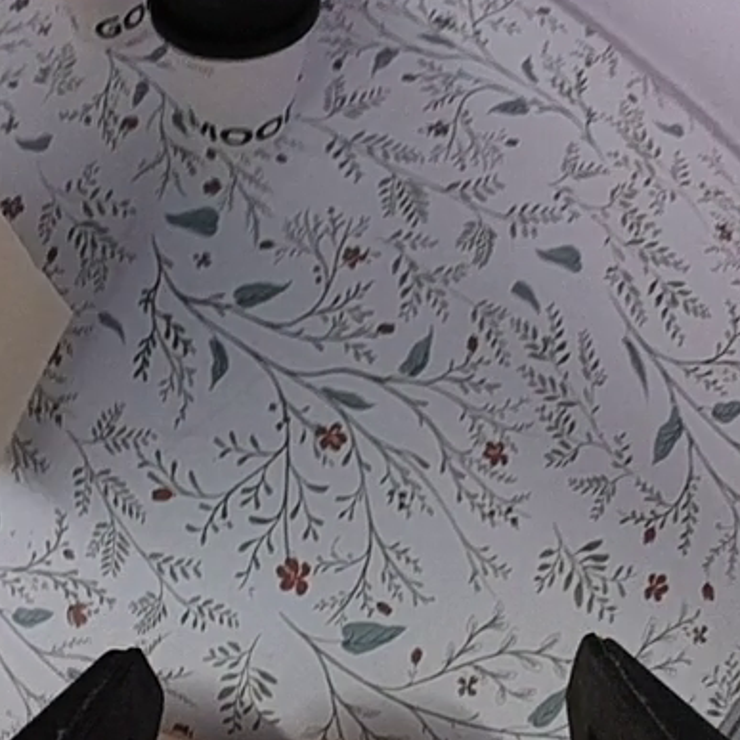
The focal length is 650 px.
Does the takeout coffee located at 236,0 lie on the left-hand or right-hand side of the gripper?
left
I want to know how far the takeout coffee located at 236,0 is from the camera. Give it in m. Leave out the unit.
0.280
What's the vertical misalignment between the gripper heading and the takeout coffee located at 236,0, seen in the wrist cam (m)? Leave out the unit. Positive means down.
-0.120
